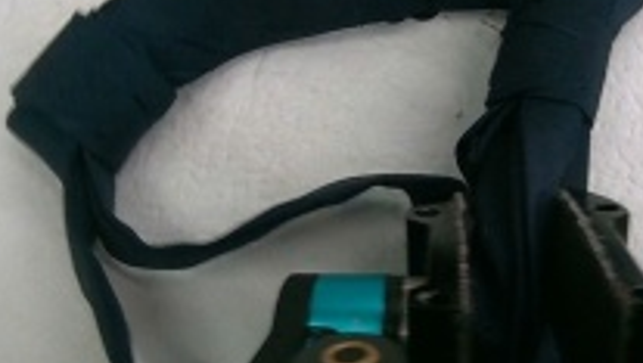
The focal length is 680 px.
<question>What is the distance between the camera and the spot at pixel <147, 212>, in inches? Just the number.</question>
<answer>4.8</answer>
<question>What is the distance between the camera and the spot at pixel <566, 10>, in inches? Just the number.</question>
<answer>3.9</answer>
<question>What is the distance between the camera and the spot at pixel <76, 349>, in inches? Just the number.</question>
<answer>4.5</answer>
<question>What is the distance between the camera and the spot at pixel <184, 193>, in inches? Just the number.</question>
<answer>4.8</answer>
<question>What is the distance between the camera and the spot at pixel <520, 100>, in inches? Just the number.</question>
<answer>3.8</answer>
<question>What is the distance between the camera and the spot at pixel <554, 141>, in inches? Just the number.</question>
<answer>3.7</answer>
